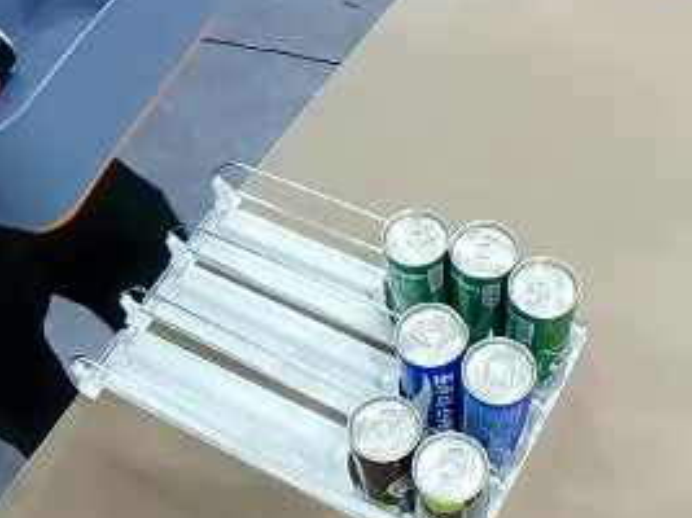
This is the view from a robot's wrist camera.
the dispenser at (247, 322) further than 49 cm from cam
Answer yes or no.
yes

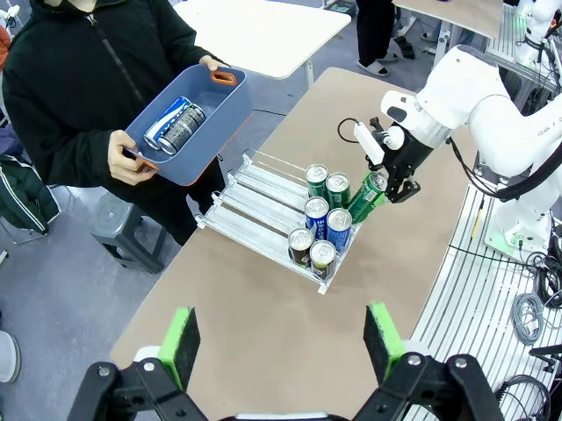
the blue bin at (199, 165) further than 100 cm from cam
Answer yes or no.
no

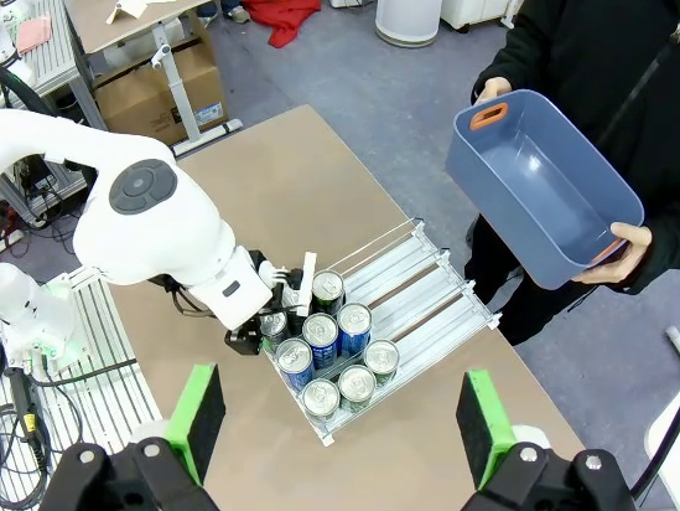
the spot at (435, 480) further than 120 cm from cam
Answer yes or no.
no

